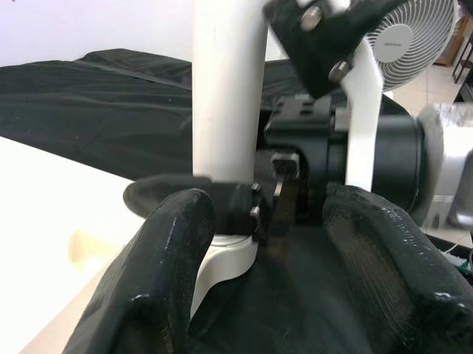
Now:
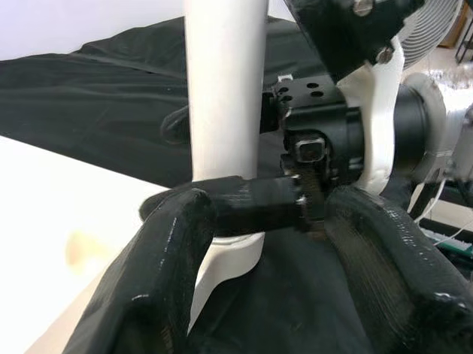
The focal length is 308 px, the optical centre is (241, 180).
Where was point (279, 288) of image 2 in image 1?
[270, 295]
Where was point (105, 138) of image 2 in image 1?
[106, 145]
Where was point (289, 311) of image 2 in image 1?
[278, 318]
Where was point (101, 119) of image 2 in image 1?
[102, 126]
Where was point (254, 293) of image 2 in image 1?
[245, 299]
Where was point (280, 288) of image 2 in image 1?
[270, 296]
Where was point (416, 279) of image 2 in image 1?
on the gripper
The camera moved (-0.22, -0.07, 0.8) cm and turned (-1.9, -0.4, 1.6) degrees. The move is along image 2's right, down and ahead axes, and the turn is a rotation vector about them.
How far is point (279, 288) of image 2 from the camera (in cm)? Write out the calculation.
In image 1: (270, 295)
Lens distortion: small
Without the rotation = (270, 295) rotated by (1.9, 0.4, -1.6) degrees = (275, 283)
Parallax in y = 283 − 288 = -5 px, too small to triangulate
Depth by eye ≈ 20.7 cm
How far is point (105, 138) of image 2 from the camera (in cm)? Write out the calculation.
In image 1: (106, 145)
Lens distortion: small
Without the rotation = (106, 145) rotated by (1.9, 0.4, -1.6) degrees = (107, 139)
Parallax in x = 107 − 105 = 2 px, too small to triangulate
Depth by eye ≈ 34.6 cm
